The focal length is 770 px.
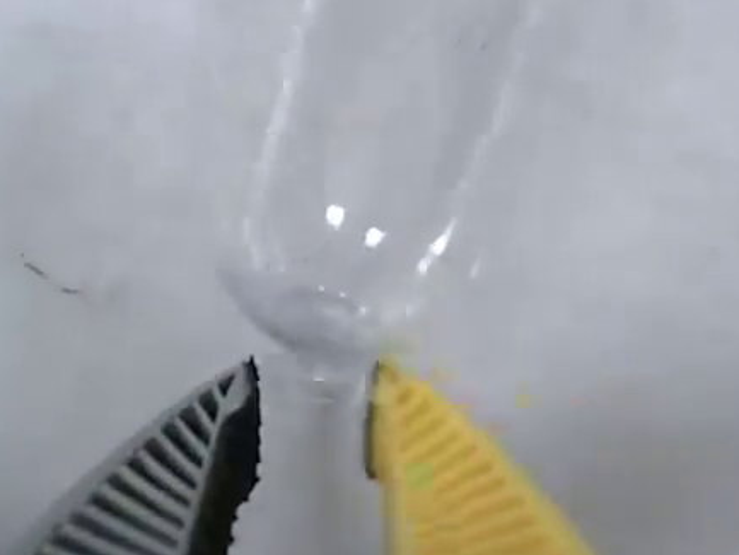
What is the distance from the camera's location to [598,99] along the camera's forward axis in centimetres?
12.1

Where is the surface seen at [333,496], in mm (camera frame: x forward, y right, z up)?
(170, -8, -48)

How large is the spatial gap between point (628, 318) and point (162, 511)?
0.09 m

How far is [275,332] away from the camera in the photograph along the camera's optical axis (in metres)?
0.15

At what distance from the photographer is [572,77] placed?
0.392ft

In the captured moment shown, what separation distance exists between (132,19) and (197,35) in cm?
1.1

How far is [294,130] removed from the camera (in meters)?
0.13

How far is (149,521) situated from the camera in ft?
0.31

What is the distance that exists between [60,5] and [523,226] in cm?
8.6

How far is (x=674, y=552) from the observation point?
0.16 metres

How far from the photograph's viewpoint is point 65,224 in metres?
0.15

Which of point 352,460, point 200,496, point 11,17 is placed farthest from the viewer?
point 352,460

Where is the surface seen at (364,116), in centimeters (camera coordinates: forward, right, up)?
(12.7, -0.1, 2.7)

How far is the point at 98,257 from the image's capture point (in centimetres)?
14.8

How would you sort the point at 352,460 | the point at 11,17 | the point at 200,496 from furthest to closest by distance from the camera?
the point at 352,460 > the point at 11,17 > the point at 200,496

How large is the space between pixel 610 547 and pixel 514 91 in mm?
99

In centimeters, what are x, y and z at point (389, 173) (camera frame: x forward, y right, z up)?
(13.1, 0.3, 1.8)

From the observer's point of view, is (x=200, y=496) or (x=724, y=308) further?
(x=724, y=308)

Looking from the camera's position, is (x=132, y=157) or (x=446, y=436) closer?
(x=446, y=436)

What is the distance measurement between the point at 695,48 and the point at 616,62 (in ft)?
0.04

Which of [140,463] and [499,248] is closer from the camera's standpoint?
[140,463]

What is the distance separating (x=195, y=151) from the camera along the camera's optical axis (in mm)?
134

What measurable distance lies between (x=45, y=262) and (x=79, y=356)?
2.3cm
